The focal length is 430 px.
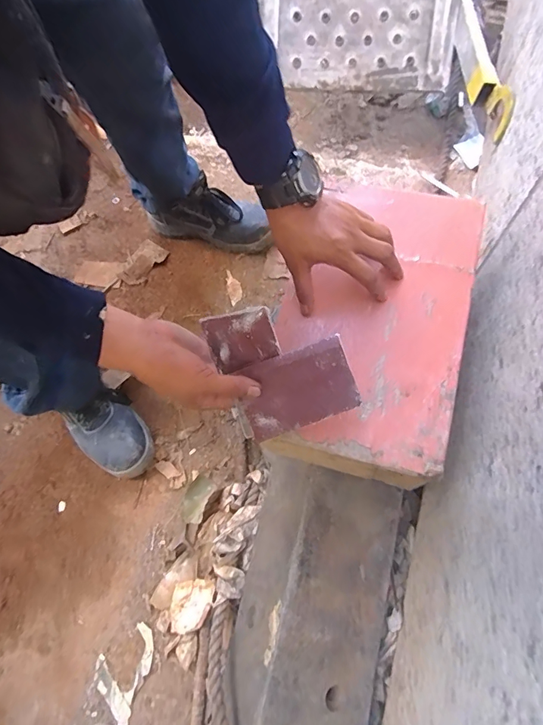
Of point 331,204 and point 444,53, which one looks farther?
point 444,53

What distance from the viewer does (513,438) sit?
400 mm

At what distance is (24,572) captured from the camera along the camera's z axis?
29.27 inches

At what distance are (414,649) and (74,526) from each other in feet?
1.921

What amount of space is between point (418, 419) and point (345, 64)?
0.839m

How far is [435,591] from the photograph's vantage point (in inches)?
19.54

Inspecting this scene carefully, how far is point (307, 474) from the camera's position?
613 millimetres

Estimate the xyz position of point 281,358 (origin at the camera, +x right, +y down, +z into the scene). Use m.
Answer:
(0.010, -0.005, 0.437)

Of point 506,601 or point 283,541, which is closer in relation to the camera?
point 506,601

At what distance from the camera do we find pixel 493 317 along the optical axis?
0.551 m

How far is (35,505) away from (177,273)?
54.2cm

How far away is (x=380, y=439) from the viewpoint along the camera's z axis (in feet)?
1.496

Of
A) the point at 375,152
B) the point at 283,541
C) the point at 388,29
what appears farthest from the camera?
the point at 375,152

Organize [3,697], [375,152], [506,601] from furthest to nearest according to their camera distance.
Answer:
1. [375,152]
2. [3,697]
3. [506,601]

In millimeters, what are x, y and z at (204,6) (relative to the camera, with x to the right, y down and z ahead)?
(-54, -285, 344)

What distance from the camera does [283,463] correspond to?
0.693 meters

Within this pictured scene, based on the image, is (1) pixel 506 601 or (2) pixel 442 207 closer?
(1) pixel 506 601

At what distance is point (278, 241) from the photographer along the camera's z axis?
48.5cm

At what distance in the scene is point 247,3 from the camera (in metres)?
0.339

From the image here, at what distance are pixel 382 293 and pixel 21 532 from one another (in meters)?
0.746

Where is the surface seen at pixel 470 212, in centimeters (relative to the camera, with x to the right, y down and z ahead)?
(25.1, -18.9, 54.2)

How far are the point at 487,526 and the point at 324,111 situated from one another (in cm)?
107.3
